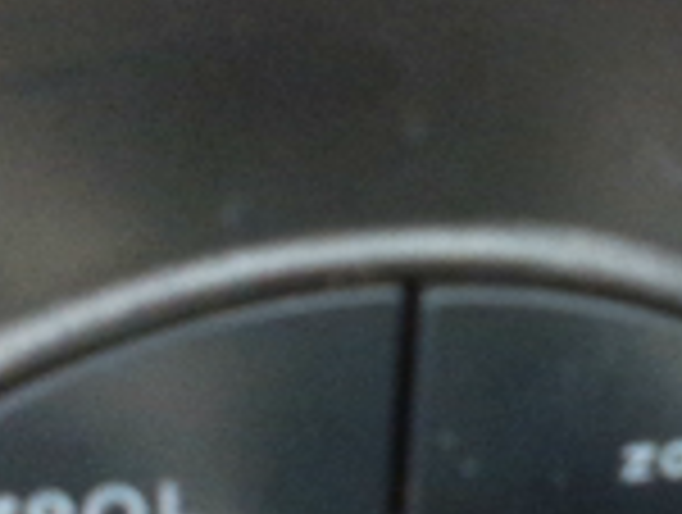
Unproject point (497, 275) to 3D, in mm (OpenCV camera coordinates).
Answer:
(6, 1, 57)

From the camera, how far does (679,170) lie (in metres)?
0.056

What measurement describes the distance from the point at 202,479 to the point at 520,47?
0.022 meters

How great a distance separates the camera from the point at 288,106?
5.2 centimetres

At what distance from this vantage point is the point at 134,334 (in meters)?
0.055

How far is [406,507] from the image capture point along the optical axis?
0.201 ft

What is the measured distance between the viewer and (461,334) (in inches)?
2.26

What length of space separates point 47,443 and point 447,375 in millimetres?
16

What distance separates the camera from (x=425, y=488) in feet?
0.200

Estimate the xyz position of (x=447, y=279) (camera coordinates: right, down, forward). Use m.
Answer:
(0.004, 0.001, 0.056)

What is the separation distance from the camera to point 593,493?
63mm

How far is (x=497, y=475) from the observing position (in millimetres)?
61

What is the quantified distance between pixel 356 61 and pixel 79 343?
0.051 ft

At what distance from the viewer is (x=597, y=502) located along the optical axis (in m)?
0.063

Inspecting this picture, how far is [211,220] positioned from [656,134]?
0.059 ft

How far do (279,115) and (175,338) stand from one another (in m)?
0.010

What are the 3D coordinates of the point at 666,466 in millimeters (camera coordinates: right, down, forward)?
(15, 10, 63)
